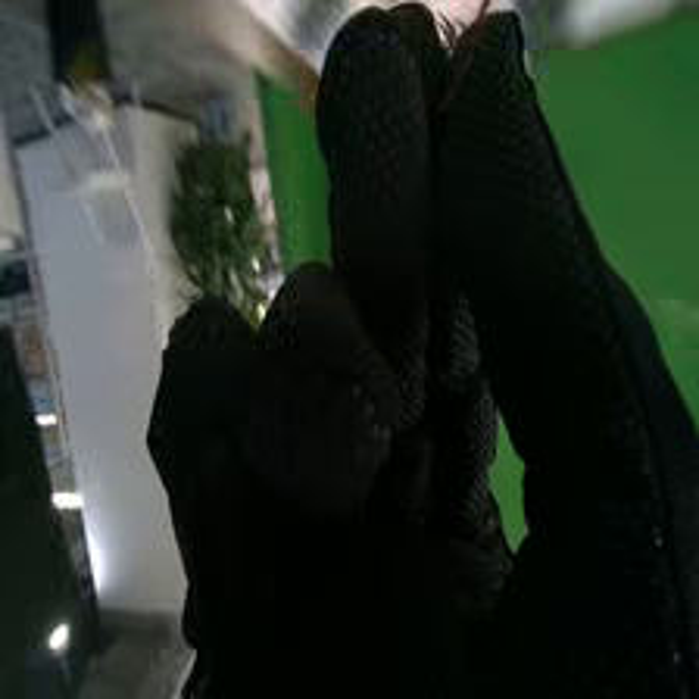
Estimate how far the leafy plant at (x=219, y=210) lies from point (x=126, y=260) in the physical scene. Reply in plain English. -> The segment joining point (x=126, y=260) and the leafy plant at (x=219, y=210) has a length of 79 centimetres.
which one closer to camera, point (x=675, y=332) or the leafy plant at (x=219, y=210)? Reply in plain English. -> Of point (x=675, y=332) and the leafy plant at (x=219, y=210), the camera is closer to point (x=675, y=332).
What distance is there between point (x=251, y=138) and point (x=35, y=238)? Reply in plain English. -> The distance of point (x=251, y=138) from point (x=35, y=238) is about 190 centimetres.
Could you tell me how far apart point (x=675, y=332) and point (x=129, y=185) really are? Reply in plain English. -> The segment joining point (x=675, y=332) and point (x=129, y=185) has a length of 323 centimetres.
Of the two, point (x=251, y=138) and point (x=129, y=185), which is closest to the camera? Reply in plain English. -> Between point (x=129, y=185) and point (x=251, y=138), the nearer to the camera turns out to be point (x=129, y=185).
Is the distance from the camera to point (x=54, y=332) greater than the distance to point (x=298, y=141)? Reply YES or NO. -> YES
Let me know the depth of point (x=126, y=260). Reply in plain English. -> Point (x=126, y=260) lies at roughly 291 centimetres from the camera.
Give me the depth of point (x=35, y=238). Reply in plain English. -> Point (x=35, y=238) appears at a camera distance of 302 centimetres.
